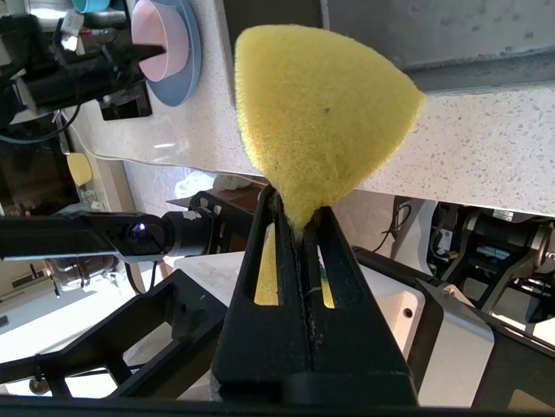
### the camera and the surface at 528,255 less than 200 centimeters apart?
yes

